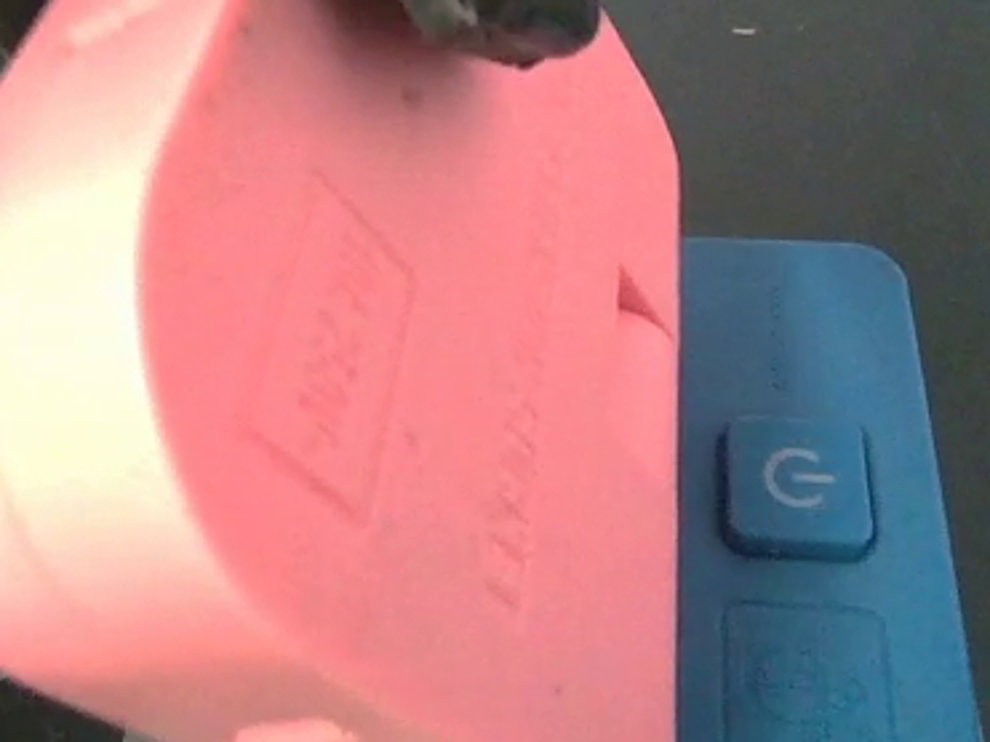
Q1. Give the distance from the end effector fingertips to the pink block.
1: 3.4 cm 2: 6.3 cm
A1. 2: 6.3 cm

